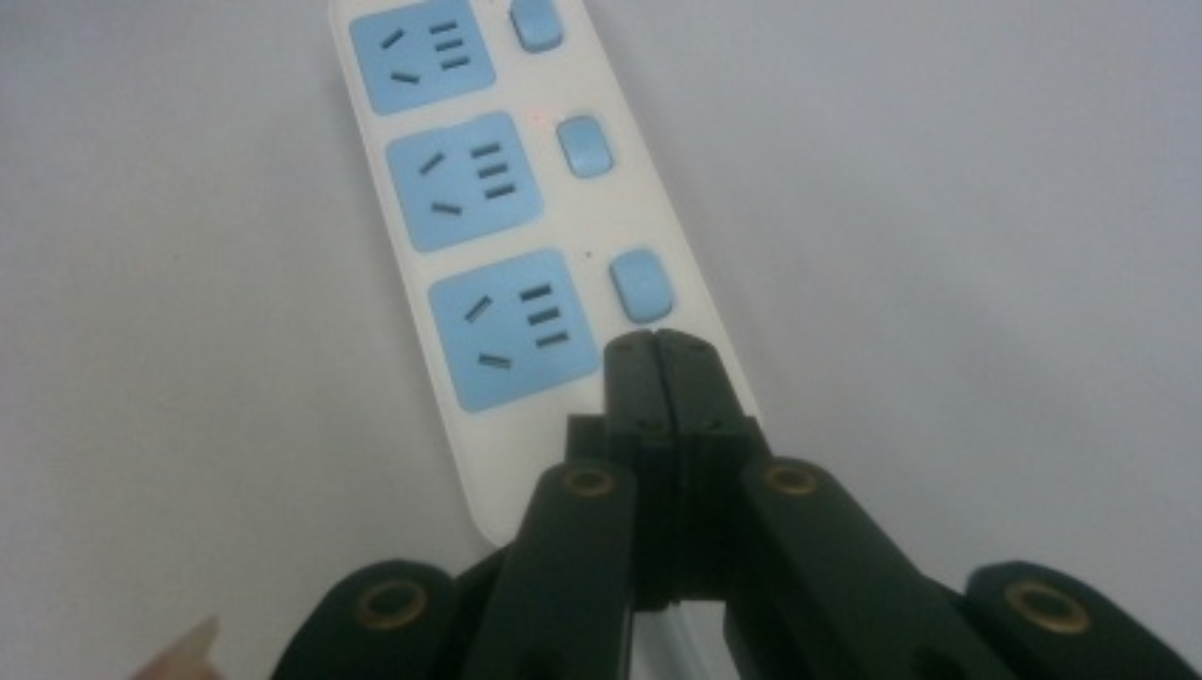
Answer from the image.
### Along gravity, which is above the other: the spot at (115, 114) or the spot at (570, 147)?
spot at (570, 147)

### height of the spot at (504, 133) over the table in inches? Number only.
1.2

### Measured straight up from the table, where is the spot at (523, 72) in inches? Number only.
1.1

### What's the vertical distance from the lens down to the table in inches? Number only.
6.8

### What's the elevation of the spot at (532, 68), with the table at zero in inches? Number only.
1.1

